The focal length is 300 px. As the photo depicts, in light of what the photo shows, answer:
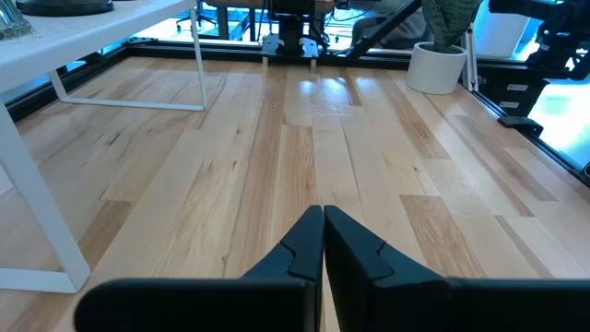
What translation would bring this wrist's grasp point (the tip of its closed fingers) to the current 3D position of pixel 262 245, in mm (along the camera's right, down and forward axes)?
(-41, 50, 157)

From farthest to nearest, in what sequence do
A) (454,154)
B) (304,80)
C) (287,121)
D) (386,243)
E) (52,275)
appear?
(304,80), (287,121), (454,154), (52,275), (386,243)

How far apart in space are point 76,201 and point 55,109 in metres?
0.247

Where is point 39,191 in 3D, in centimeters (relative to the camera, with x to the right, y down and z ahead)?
(-15.2, 1.3, 17.4)

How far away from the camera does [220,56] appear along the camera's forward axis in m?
0.689

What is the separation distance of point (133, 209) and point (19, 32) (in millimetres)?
164

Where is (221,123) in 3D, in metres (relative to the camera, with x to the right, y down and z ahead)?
(-0.111, -0.068, 0.441)

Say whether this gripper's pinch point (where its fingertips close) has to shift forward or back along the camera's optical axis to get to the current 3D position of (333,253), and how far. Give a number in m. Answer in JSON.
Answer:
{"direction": "back", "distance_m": 0.023}

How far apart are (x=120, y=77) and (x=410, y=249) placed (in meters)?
0.592

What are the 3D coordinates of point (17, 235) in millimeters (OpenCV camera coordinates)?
(-244, 58, 258)

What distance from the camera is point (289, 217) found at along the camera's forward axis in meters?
0.297

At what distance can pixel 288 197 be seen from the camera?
1.048 ft

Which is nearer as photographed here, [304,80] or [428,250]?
[428,250]

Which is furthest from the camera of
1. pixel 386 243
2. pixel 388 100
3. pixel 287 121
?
pixel 388 100

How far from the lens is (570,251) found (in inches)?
11.09

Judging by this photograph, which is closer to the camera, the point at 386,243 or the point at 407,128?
the point at 386,243

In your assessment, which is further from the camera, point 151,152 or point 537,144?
point 537,144

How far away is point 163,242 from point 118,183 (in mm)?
107

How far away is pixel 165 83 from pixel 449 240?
532 mm

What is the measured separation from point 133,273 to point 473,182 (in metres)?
0.372

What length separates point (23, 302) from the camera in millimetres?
212

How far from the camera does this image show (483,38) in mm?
3442

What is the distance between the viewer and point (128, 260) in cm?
24.5

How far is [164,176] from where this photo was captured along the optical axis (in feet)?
1.096

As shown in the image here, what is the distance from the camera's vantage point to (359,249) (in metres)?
0.070

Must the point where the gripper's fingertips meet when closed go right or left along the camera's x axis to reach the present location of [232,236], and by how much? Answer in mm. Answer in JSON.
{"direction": "left", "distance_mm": 69}

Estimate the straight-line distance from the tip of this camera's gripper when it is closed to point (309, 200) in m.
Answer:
0.208
